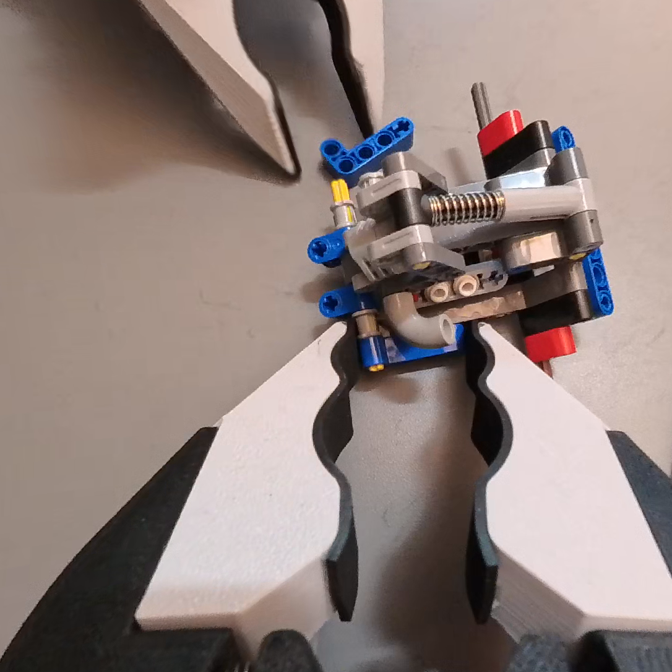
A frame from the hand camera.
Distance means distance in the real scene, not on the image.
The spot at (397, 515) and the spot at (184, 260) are 10.6 cm apart.
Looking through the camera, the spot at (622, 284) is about 15.0 cm away.
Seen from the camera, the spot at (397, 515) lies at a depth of 13.6 cm.
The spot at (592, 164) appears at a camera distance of 16.6 cm.
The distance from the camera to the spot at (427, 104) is 18.3 cm.
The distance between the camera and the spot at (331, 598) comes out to 7.1 cm.
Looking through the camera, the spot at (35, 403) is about 16.3 cm away.
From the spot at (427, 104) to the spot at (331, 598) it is 16.9 cm.
